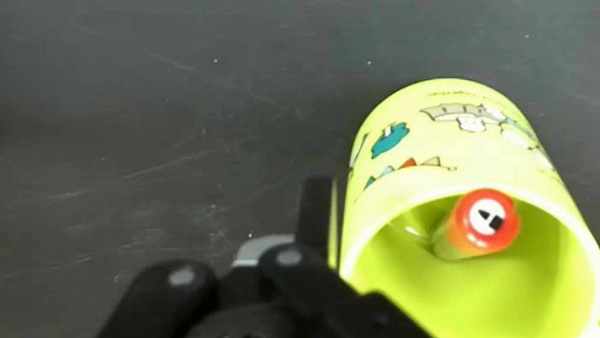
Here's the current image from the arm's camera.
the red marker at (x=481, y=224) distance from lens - 16.9 cm.
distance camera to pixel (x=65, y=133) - 30.4 cm.
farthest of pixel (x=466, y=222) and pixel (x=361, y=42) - Pixel (x=361, y=42).
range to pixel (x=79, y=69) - 28.9 cm.
